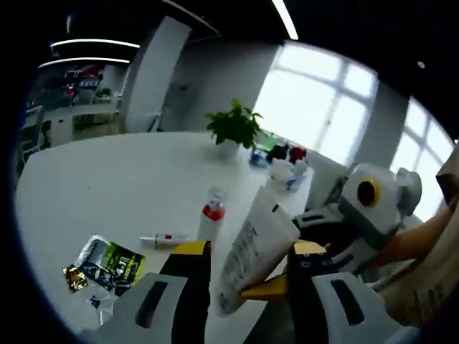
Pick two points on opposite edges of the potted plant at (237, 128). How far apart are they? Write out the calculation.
Real size ≈ 28.3 cm
Edge pixels: (227, 111), (249, 147)
Size in the image = √((249 − 227)² + (147 − 111)²) = 42 px
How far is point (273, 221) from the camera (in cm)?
9.5
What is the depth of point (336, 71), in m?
1.557
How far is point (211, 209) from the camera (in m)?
0.280
